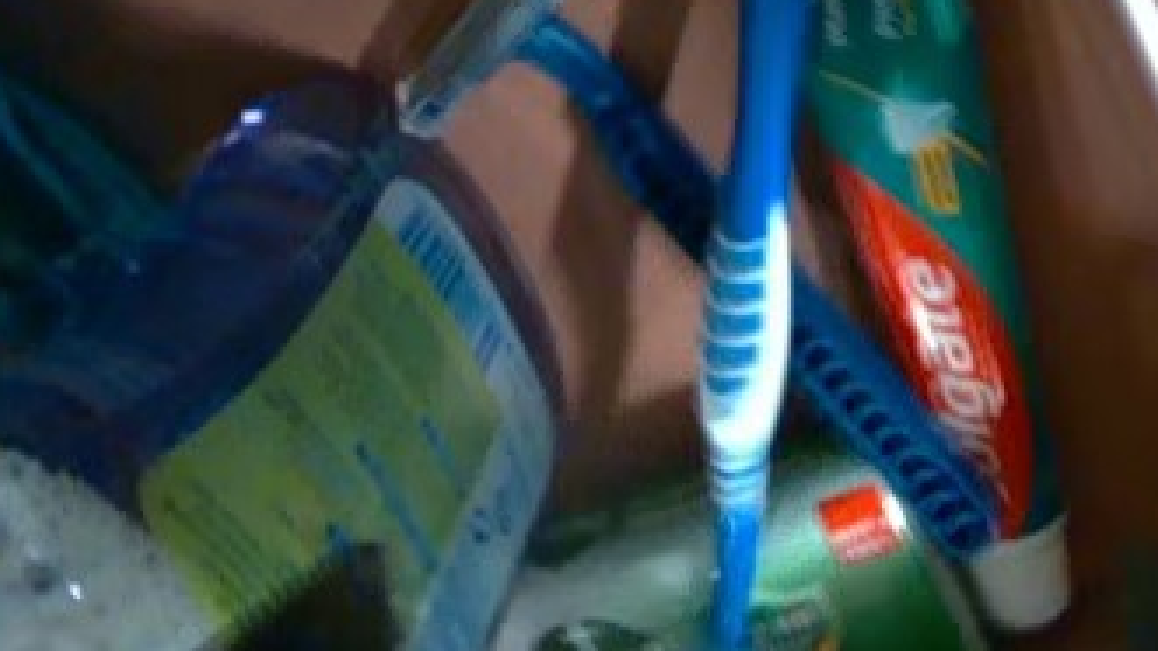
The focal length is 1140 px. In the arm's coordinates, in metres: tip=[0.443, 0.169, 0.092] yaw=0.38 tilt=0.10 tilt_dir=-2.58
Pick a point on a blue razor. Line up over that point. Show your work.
Blue razor: at (631, 162)
Going straight down, the gripper lands at: (768, 268)
Offset right in the picture ≈ -0.024 m
Offset up in the picture ≈ -0.002 m
Picture right, in the arm's axes = (cos(yaw), sin(yaw)) = (cos(0.38), sin(0.38)) = (0.929, 0.371)
Picture up, in the arm's axes = (-sin(yaw), cos(yaw)) = (-0.371, 0.929)
Move = offset right × picture right + offset up × picture up = -0.024 × (0.929, 0.371) + (-0.002) × (-0.371, 0.929) = (-0.022, -0.011) m
Target = tip + move = (0.443, 0.169) + (-0.022, -0.011) = (0.421, 0.158) m
Distance to move = √((-0.022)² + (-0.011)²) = 0.025 m
Lined up to begin with (within 0.02 m)? 0.025 ≥ 0.02, so no
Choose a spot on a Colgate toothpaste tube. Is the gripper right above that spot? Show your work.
Colgate toothpaste tube: at (918, 243)
Going straight down, the gripper lands at: (768, 268)
Offset right in the picture ≈ 0.021 m
Offset up in the picture ≈ -0.009 m, ignoring height (the point only appears above the landing spot because of the viewpoint)
Picture right, in the arm's axes = (cos(yaw), sin(yaw)) = (cos(0.38), sin(0.38)) = (0.929, 0.371)
Picture up, in the arm's axes = (-sin(yaw), cos(yaw)) = (-0.371, 0.929)
Move = offset right × picture right + offset up × picture up = 0.021 × (0.929, 0.371) + (-0.009) × (-0.371, 0.929) = (0.023, -0.001) m
Target = tip + move = (0.443, 0.169) + (0.023, -0.001) = (0.466, 0.168) m
Distance to move = √(0.023² + (-0.001)²) = 0.023 m
Lined up (within 0.02 m)? 0.023 ≥ 0.02, so no
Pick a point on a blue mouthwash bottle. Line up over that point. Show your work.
Blue mouthwash bottle: at (334, 365)
Going straight down, the gripper lands at: (768, 268)
Offset right in the picture ≈ -0.051 m
Offset up in the picture ≈ -0.007 m
Picture right, in the arm's axes = (cos(yaw), sin(yaw)) = (cos(0.38), sin(0.38)) = (0.929, 0.371)
Picture up, in the arm's axes = (-sin(yaw), cos(yaw)) = (-0.371, 0.929)
Move = offset right × picture right + offset up × picture up = -0.051 × (0.929, 0.371) + (-0.007) × (-0.371, 0.929) = (-0.045, -0.025) m
Target = tip + move = (0.443, 0.169) + (-0.045, -0.025) = (0.398, 0.144) m
Distance to move = √((-0.045)² + (-0.025)²) = 0.051 m
Lined up to begin with (within 0.02 m)? 0.051 ≥ 0.02, so no
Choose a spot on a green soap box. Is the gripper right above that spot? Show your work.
Green soap box: at (771, 635)
Going straight down, the gripper lands at: (768, 268)
Offset right in the picture ≈ 0.001 m
Offset up in the picture ≈ -0.082 m
Picture right, in the arm's axes = (cos(yaw), sin(yaw)) = (cos(0.38), sin(0.38)) = (0.929, 0.371)
Picture up, in the arm's axes = (-sin(yaw), cos(yaw)) = (-0.371, 0.929)
Move = offset right × picture right + offset up × picture up = 0.001 × (0.929, 0.371) + (-0.082) × (-0.371, 0.929) = (0.031, -0.076) m
Target = tip + move = (0.443, 0.169) + (0.031, -0.076) = (0.474, 0.093) m
Distance to move = √(0.031² + (-0.076)²) = 0.082 m
Lined up (within 0.02 m)? 0.082 ≥ 0.02, so no
